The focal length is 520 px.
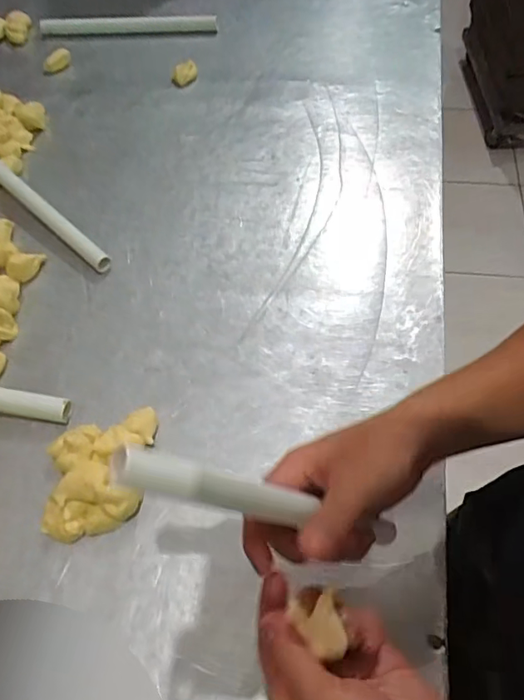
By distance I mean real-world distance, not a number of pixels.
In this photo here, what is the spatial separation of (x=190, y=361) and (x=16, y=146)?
0.40 metres

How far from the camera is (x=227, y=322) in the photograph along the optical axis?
0.53m

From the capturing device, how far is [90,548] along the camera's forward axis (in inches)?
16.97

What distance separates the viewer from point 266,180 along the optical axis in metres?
0.64

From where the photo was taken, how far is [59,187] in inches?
24.96

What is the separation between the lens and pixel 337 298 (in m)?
0.54

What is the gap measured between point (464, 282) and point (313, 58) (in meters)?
0.97

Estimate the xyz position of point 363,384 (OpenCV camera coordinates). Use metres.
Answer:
(0.095, 0.032, 0.488)

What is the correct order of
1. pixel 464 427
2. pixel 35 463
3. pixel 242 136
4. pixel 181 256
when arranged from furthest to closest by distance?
pixel 242 136 → pixel 181 256 → pixel 35 463 → pixel 464 427

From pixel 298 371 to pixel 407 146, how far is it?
0.34m

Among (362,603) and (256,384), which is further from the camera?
(256,384)

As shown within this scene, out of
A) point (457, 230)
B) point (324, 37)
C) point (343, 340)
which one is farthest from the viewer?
point (457, 230)

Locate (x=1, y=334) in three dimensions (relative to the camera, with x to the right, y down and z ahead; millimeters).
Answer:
(-263, -16, 523)

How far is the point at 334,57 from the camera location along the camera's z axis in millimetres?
749

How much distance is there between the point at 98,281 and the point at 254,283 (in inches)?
6.79

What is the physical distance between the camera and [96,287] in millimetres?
567

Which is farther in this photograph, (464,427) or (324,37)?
(324,37)

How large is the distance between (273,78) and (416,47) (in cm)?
20.9

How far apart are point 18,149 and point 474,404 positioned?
634 millimetres

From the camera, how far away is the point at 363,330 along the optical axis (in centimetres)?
51.7

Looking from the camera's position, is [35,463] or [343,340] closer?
[35,463]

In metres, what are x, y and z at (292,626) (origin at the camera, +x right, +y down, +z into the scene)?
(0.017, 0.153, 0.287)

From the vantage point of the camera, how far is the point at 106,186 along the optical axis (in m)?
0.62
